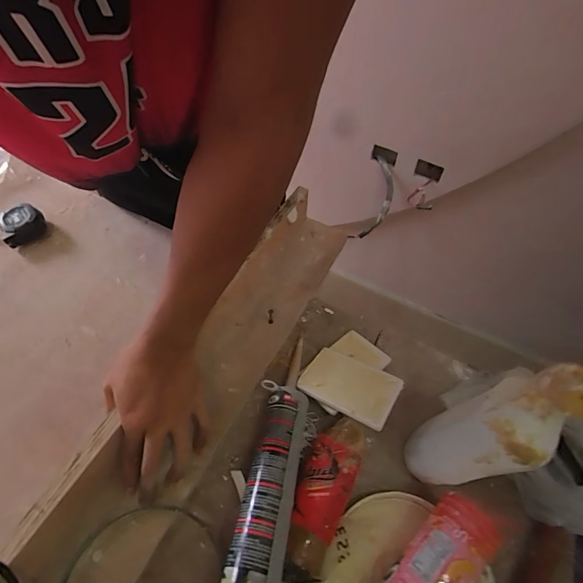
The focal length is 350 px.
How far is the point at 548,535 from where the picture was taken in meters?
0.898

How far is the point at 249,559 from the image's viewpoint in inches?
12.92

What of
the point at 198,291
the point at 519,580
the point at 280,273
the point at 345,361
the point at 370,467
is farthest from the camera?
the point at 519,580

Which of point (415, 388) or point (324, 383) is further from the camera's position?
point (415, 388)

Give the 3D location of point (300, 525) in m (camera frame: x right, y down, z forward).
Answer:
(0.010, 0.240, 0.370)

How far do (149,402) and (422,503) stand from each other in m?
0.331

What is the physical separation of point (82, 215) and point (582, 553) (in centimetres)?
134.2

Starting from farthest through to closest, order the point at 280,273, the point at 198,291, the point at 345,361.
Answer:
the point at 280,273
the point at 345,361
the point at 198,291

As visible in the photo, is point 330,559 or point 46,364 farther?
point 46,364

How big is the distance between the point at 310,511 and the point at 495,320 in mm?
1101

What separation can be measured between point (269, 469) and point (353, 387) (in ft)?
0.479

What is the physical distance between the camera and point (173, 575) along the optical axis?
15.14 inches

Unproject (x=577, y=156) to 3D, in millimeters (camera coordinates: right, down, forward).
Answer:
(560, -264, 672)

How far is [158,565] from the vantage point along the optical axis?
391 millimetres

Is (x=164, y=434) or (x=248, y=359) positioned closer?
(x=164, y=434)

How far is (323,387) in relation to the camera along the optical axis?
461mm

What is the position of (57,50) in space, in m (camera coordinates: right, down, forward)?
(-0.112, -0.116, 0.168)

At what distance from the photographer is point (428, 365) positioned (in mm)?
529

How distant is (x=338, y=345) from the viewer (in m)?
0.526

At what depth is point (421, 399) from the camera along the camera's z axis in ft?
1.649

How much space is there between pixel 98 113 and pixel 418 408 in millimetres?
493

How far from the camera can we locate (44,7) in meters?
0.144

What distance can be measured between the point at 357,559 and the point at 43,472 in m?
0.377
